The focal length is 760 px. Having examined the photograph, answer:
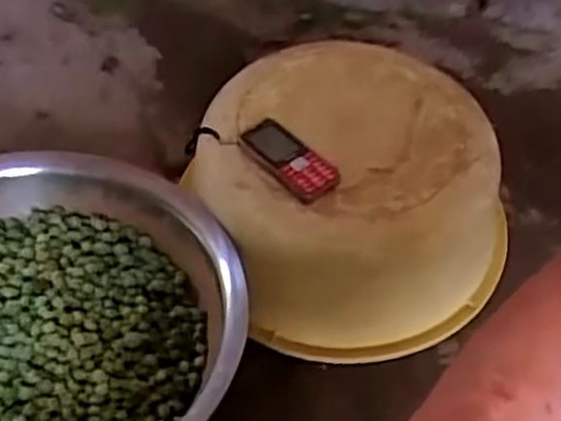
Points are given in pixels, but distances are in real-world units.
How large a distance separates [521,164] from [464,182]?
0.275 m

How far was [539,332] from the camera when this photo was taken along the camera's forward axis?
0.330m

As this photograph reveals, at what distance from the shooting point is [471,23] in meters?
1.237

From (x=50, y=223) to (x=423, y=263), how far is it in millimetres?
464

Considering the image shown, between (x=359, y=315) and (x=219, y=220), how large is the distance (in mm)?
196

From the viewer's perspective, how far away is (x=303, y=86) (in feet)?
3.023

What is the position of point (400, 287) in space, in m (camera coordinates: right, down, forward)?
(0.133, 0.085, 0.835)

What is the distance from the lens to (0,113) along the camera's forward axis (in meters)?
1.199

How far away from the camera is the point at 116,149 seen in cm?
120.1

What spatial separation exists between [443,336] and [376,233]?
195 millimetres

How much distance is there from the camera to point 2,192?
3.094 ft

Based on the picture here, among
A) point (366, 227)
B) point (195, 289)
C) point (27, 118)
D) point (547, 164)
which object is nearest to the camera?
point (366, 227)

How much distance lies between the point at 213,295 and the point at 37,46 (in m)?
0.646

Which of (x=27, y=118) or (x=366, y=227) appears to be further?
(x=27, y=118)

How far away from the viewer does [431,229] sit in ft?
2.706

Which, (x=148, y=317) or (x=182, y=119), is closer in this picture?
(x=148, y=317)

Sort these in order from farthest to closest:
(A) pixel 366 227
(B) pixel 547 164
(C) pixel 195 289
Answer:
1. (B) pixel 547 164
2. (C) pixel 195 289
3. (A) pixel 366 227

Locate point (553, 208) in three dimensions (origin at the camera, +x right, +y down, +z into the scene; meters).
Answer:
(0.385, -0.003, 1.054)

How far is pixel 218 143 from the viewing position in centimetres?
89.0

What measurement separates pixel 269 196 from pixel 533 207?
42.6 centimetres

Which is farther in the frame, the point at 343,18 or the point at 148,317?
the point at 343,18

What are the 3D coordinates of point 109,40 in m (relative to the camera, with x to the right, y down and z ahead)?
(-0.283, -0.280, 1.263)

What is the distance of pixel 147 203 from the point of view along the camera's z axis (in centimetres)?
93.2
